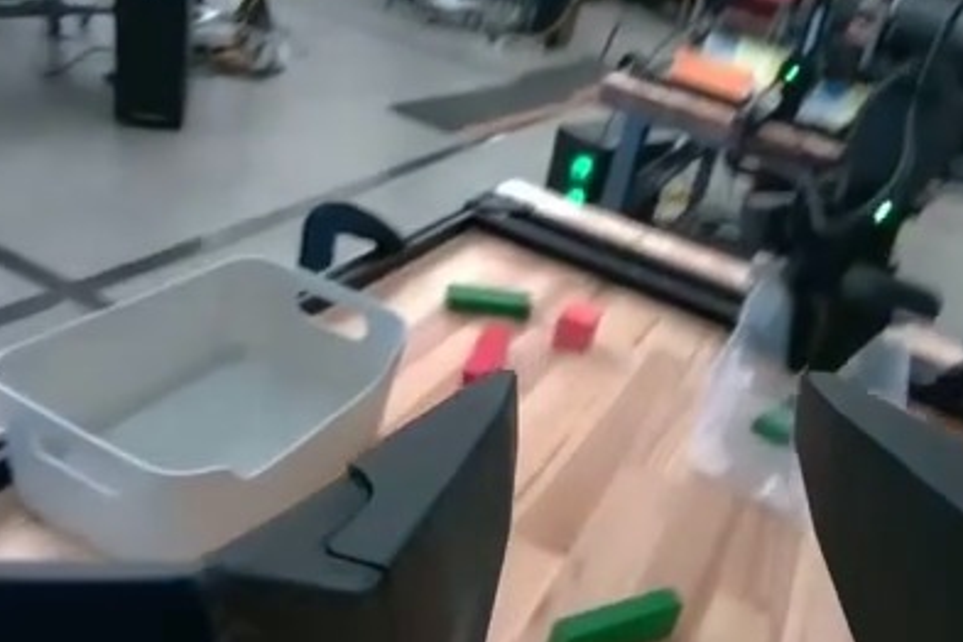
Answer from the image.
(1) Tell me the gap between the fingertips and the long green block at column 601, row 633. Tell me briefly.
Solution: About 0.333 metres straight-line.
